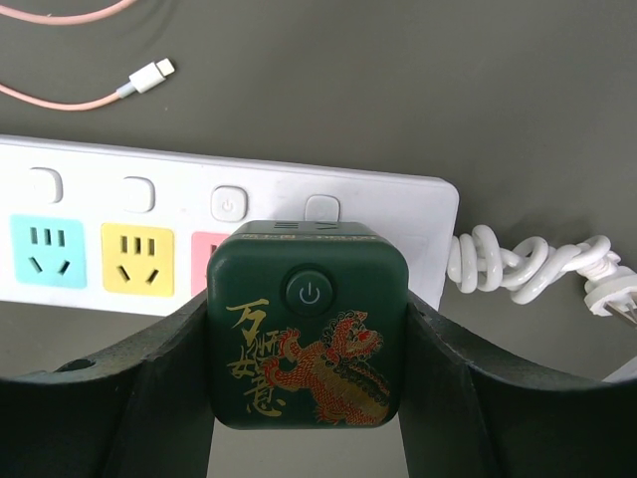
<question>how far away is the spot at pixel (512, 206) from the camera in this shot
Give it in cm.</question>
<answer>About 20.2 centimeters.</answer>
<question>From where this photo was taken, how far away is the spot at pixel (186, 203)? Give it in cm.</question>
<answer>About 17.7 centimeters.</answer>
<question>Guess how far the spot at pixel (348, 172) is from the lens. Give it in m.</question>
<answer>About 0.178 meters.</answer>
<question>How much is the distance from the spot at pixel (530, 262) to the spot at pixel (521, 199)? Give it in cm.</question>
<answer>About 3.6 centimeters.</answer>
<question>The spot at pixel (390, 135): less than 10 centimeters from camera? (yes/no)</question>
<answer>No.</answer>
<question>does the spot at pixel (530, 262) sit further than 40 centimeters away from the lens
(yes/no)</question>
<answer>No.</answer>
